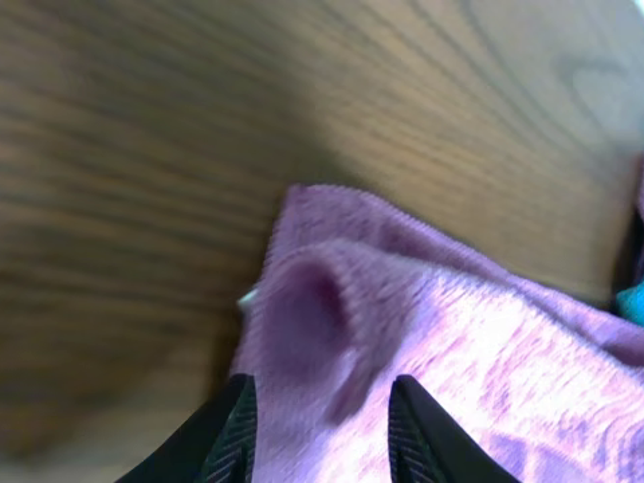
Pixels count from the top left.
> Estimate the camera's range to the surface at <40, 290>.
Approximately 9.3 cm
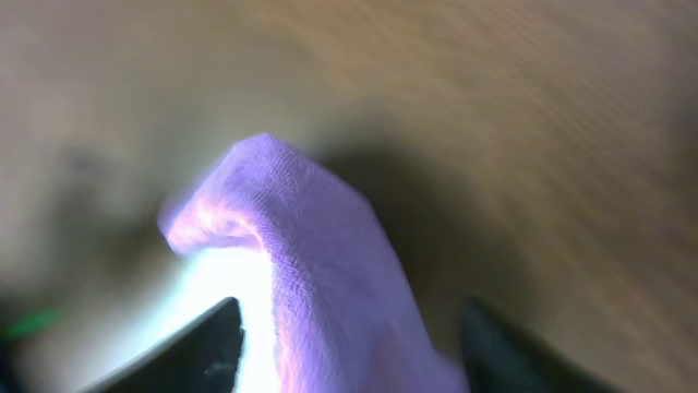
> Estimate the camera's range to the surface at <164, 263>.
Approximately 29.4 cm
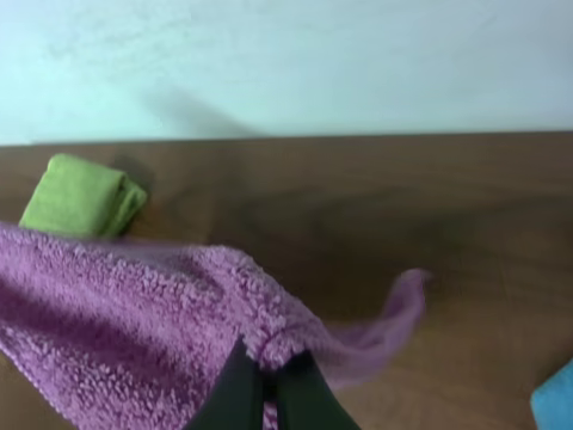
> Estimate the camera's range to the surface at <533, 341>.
Approximately 27.4 cm
